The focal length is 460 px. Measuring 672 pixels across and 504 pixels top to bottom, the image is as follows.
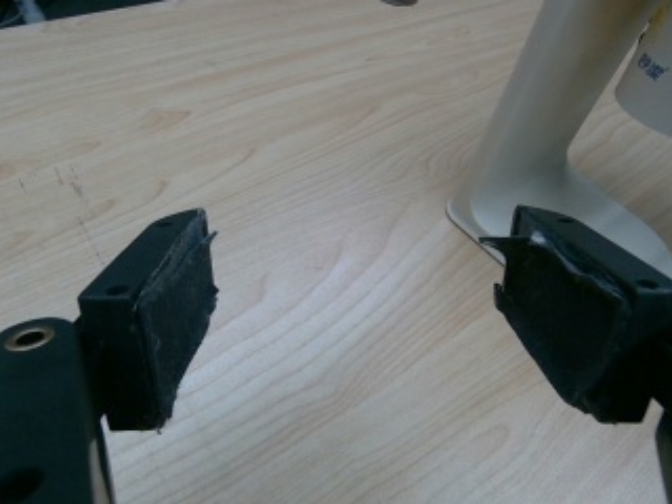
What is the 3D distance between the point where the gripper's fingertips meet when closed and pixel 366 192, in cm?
19.8

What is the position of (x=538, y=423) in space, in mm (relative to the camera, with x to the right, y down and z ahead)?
(95, 81, 215)

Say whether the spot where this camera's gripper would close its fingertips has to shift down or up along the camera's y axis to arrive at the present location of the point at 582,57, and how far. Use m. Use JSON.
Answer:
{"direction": "up", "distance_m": 0.091}

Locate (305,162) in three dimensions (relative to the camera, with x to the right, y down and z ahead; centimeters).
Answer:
(-2.1, -6.2, 31.5)

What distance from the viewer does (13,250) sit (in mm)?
241

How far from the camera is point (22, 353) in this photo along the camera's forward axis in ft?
0.215

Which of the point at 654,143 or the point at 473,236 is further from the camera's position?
the point at 654,143

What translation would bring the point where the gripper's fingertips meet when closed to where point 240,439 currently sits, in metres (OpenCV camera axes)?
(-0.044, 0.085, 0.087)

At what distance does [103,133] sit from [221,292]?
159 mm

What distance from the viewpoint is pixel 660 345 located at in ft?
0.243

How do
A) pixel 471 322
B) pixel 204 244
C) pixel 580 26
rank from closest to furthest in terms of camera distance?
pixel 204 244
pixel 580 26
pixel 471 322

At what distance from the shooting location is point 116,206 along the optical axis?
270mm

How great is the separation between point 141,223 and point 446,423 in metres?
0.197

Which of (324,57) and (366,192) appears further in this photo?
(324,57)

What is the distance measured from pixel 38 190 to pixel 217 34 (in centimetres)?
22.8

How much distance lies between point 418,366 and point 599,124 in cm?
29.4

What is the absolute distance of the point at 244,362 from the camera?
0.714ft

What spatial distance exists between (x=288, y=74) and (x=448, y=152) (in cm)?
15.1

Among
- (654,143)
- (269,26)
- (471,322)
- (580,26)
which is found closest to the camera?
(580,26)

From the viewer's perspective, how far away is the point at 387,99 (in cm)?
37.6

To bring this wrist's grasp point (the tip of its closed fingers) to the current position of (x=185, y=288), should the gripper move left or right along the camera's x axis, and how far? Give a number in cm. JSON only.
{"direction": "left", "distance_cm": 3.3}

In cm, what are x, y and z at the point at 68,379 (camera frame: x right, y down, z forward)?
(-3.7, 1.7, 6.1)

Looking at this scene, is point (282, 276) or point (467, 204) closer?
point (282, 276)

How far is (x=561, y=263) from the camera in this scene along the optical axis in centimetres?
8.8

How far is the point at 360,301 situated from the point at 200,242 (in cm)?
15.5

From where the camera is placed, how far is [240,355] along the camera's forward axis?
0.219 meters

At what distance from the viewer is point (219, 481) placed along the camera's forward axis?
0.183 meters
